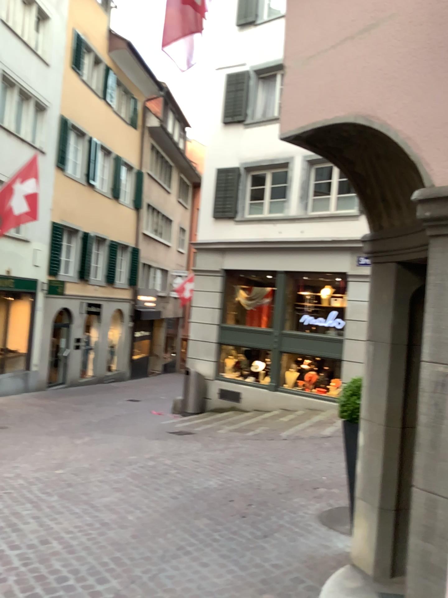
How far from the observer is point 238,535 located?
404 centimetres

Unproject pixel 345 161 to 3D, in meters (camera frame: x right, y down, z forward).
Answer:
(0.75, -0.84, 3.09)

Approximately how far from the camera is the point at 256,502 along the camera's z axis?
477 centimetres

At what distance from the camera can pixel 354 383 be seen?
3.82 metres

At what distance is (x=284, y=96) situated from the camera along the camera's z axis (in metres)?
2.76

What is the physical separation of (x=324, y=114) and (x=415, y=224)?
82 cm

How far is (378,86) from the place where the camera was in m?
2.32

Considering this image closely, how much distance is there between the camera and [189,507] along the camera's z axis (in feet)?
15.0

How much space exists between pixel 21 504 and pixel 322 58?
4.14 metres

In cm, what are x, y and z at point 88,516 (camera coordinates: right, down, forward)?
(-114, 183, 418)

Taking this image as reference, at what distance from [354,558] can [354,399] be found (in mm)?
1091

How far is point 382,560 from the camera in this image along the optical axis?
3096 millimetres

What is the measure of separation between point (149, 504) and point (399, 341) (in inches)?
109

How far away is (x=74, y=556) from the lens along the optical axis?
3.52 m

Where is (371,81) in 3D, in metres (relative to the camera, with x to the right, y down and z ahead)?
(0.69, -1.01, 2.35)

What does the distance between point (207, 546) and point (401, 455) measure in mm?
1666

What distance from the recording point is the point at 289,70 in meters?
2.77

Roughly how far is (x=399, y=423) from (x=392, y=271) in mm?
962
